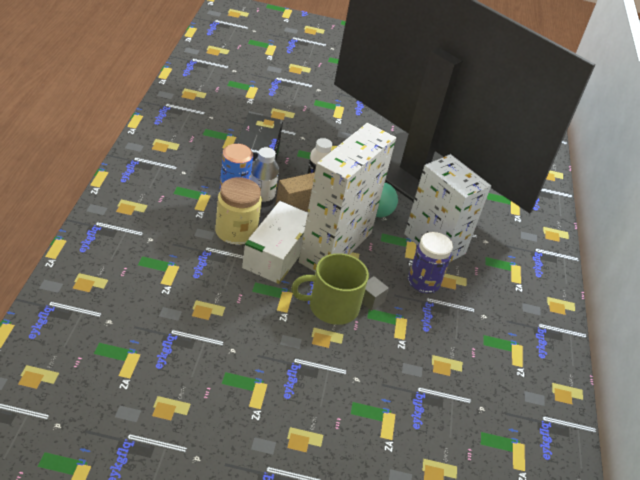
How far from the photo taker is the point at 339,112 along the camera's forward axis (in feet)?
5.917

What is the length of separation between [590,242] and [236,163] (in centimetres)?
71.9

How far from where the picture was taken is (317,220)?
1353 millimetres

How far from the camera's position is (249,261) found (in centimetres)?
138.6

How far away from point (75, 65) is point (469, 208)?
245.4 centimetres

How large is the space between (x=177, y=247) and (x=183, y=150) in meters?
0.280

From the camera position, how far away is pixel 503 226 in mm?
1596

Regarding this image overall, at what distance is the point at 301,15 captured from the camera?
210.8cm

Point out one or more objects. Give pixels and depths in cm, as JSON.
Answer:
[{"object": "box", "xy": [276, 243], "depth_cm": 137.4}]

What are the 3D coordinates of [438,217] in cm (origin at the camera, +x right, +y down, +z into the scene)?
(21.1, -4.0, 144.3)

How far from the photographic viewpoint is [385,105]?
5.461 ft

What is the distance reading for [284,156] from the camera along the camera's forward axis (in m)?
1.655

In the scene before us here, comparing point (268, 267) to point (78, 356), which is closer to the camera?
point (78, 356)

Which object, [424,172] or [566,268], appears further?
[566,268]

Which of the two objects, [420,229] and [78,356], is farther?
[420,229]

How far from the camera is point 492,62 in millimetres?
1438

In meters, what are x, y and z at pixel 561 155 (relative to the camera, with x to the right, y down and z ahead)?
(0.538, -0.188, 1.810)

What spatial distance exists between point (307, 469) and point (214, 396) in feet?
0.583
